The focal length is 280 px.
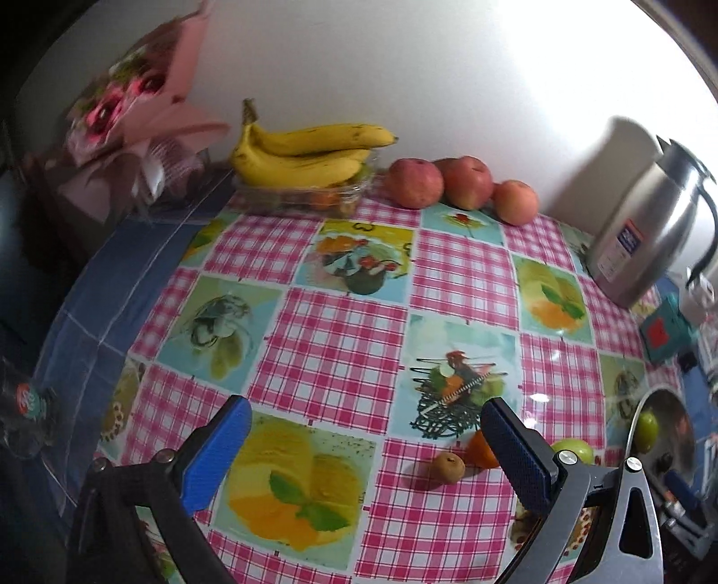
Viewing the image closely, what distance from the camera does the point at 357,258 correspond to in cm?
30.0

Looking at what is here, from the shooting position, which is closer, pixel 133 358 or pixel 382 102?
pixel 133 358

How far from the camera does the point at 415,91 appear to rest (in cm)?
28.4

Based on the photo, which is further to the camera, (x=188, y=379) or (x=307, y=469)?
(x=188, y=379)

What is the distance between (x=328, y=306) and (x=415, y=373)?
4.16 inches

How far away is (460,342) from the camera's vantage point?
0.828ft

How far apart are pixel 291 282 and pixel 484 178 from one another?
295mm

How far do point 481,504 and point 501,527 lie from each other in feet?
0.109

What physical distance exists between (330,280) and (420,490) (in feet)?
0.709

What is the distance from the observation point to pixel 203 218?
0.349m

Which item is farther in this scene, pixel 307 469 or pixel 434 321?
pixel 434 321

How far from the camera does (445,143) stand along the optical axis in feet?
1.112

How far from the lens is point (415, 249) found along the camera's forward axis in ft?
1.021

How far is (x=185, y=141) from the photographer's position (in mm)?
235

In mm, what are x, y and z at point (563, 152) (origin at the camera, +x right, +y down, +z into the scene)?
(309, -253, 286)

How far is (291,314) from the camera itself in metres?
0.264

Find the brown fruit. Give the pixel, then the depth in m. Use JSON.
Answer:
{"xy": [448, 467], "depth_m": 0.174}

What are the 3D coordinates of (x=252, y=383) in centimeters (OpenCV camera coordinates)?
(-9.8, 6.0, 22.5)

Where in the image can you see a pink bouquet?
(135, 116)
